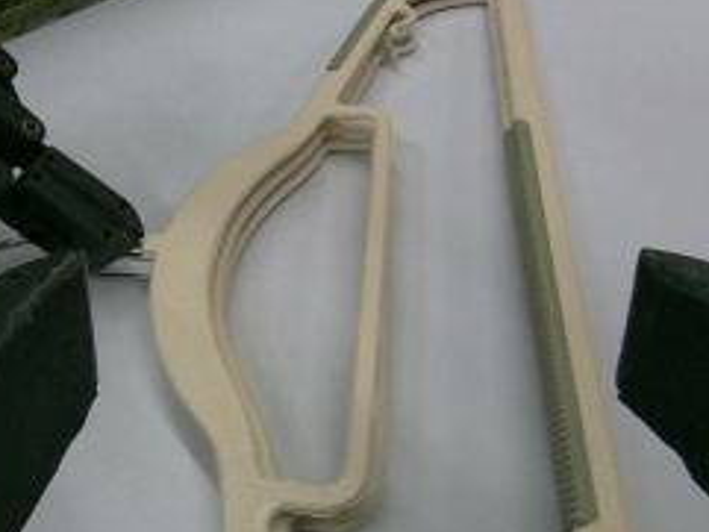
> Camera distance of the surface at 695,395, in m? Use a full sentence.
In camera coordinates, the surface at 695,395 has a depth of 0.09 m.
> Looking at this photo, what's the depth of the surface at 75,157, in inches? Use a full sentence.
Measured from the camera, the surface at 75,157 is 10 in away.
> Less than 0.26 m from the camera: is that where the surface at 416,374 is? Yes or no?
yes
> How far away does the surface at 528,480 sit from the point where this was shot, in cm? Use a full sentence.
Looking through the camera, the surface at 528,480 is about 17 cm away.
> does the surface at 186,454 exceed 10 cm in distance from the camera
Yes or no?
yes
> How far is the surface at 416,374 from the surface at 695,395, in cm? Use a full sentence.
The direct distance between the surface at 416,374 and the surface at 695,395 works out to 11 cm.
